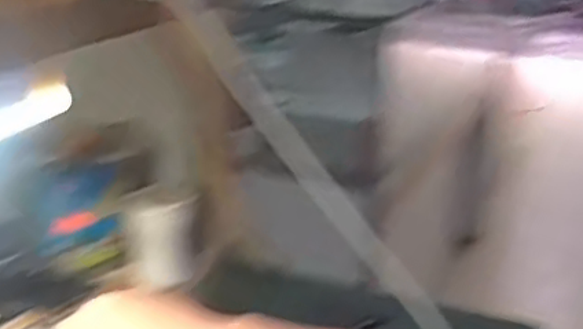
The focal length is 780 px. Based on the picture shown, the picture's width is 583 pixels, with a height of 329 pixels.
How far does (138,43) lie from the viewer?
2.034 ft

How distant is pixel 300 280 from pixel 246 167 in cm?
13.9

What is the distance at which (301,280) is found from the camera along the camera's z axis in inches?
29.33

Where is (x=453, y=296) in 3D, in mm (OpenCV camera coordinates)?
(537, 439, 2604)

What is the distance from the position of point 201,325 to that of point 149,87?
0.247 m

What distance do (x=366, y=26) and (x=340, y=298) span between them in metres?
0.632

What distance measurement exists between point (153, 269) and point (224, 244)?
7.5cm

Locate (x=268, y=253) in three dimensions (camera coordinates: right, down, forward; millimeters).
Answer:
(-21, 84, 738)

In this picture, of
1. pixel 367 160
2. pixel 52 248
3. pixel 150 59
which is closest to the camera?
pixel 150 59

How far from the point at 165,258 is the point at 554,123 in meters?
2.122

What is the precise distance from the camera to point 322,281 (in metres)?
0.737

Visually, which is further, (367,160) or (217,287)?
(367,160)

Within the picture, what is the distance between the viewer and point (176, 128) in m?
0.678

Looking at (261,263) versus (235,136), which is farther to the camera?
(261,263)

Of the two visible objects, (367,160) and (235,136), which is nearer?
(235,136)

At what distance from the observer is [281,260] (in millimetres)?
737

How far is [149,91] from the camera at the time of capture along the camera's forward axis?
2.159ft

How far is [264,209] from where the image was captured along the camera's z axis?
70.0 cm

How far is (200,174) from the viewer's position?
0.699 metres

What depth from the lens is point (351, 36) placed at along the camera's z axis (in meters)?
1.282

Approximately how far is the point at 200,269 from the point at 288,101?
81.5 centimetres

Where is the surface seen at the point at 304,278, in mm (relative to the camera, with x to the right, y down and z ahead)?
(12, 108, 742)

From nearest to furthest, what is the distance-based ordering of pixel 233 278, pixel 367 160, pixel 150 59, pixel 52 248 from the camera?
pixel 150 59
pixel 52 248
pixel 233 278
pixel 367 160
